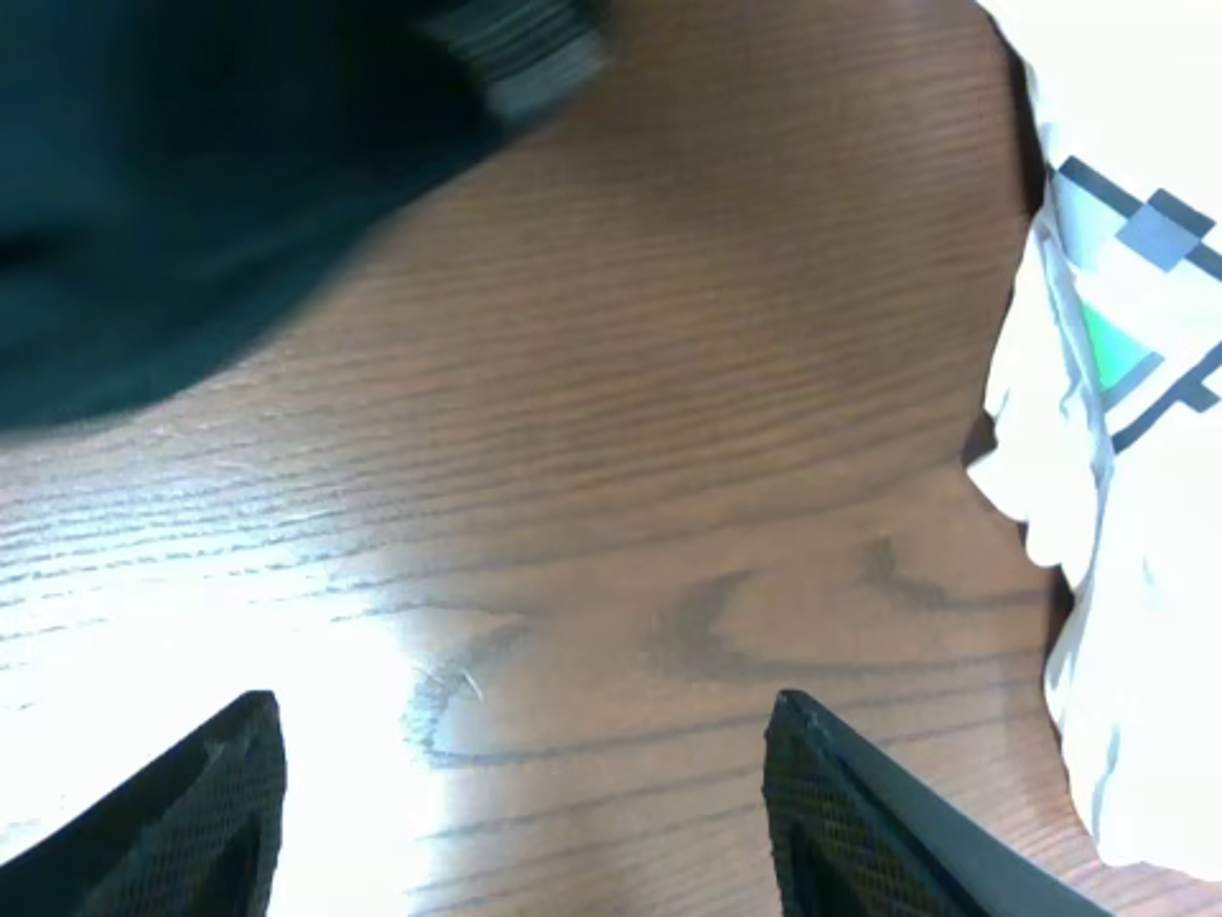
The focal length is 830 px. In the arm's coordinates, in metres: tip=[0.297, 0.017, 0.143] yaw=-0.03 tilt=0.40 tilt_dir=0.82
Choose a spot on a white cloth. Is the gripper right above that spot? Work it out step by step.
White cloth: at (1167, 380)
Spot straight below the gripper: (382, 504)
Gap right in the picture ≈ 0.240 m
Gap up in the picture ≈ 0.038 m
Picture right, in the arm's axes = (cos(yaw), sin(yaw)) = (cos(-0.03), sin(-0.03)) = (1.000, -0.030)
Picture up, in the arm's axes = (-sin(yaw), cos(yaw)) = (0.030, 1.000)
Move = gap right * picture right + gap up * picture up = 0.240 * (1.000, -0.030) + 0.038 * (0.030, 1.000) = (0.241, 0.031) m
Target = tip + move = (0.297, 0.017) + (0.241, 0.031) = (0.538, 0.048) m
Distance to move = sqrt(0.241^2 + 0.031^2) = 0.243 m
Lined up (within 0.02 m)? 0.243 >= 0.02, so no
